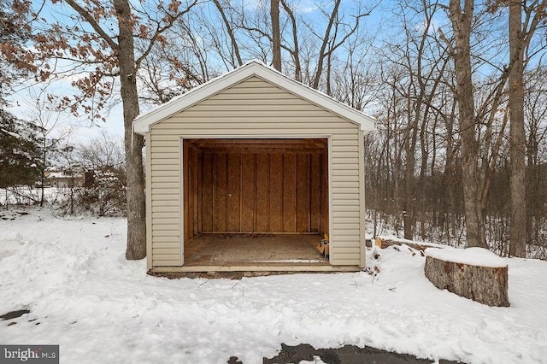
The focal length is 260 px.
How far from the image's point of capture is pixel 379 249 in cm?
547

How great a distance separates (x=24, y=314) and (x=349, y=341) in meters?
3.83

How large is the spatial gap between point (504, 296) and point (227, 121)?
466 centimetres

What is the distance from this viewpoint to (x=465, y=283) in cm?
348

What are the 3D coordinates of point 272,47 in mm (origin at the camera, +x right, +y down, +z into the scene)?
(-56, -5859, 11477)

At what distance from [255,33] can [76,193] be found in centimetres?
1016

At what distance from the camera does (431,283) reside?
3.86 meters

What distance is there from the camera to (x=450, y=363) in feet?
7.82

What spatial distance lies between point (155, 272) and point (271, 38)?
35.8ft

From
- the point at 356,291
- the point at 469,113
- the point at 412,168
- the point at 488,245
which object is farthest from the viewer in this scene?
the point at 412,168

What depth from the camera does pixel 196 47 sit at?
40.4ft

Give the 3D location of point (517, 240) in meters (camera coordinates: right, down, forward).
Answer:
(6.47, 1.55, 6.99)

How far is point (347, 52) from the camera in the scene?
43.8 feet

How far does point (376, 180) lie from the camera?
645 inches

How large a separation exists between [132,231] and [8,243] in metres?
2.50

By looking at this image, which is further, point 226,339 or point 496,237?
point 496,237

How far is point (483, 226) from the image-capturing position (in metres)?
8.97

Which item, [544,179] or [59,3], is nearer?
[59,3]

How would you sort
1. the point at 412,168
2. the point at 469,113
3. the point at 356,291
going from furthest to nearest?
the point at 412,168, the point at 469,113, the point at 356,291

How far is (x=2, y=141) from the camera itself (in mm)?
8398

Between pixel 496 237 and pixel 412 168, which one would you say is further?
pixel 412 168

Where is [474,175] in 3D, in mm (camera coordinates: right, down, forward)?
(4580, -146, 6000)

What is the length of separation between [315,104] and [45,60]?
5.24 m
